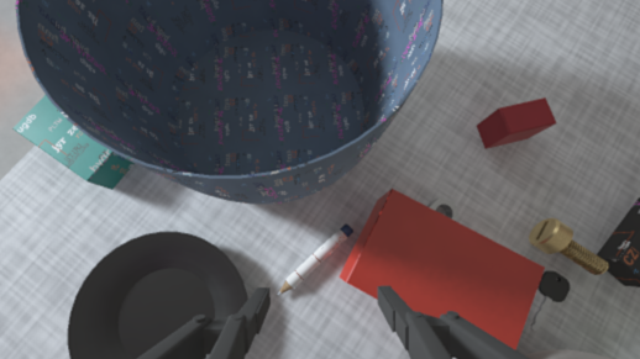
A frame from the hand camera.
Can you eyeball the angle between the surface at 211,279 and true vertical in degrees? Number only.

64

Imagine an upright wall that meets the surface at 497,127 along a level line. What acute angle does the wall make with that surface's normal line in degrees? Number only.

90

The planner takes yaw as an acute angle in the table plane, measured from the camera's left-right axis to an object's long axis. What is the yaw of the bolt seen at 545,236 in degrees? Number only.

35

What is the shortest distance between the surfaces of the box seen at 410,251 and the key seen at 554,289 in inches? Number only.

1.4

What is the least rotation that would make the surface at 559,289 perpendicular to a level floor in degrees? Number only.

90

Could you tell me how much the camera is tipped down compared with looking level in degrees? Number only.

75

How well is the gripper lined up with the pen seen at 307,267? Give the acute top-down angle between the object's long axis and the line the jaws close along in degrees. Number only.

42

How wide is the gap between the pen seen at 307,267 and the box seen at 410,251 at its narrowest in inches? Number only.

0.3

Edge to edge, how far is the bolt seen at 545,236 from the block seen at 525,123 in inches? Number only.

3.1

